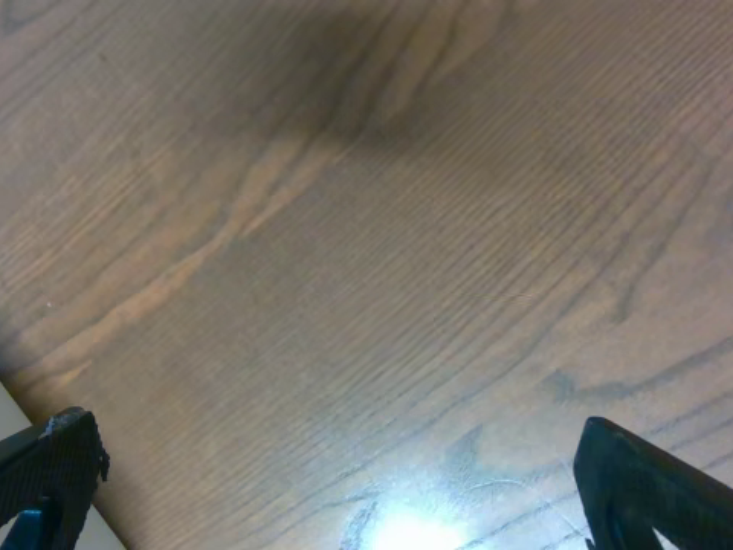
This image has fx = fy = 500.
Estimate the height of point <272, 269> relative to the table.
It's 0.0 cm up.

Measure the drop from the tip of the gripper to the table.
The drop is 21.2 cm.

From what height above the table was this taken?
The camera is at 30.7 cm.

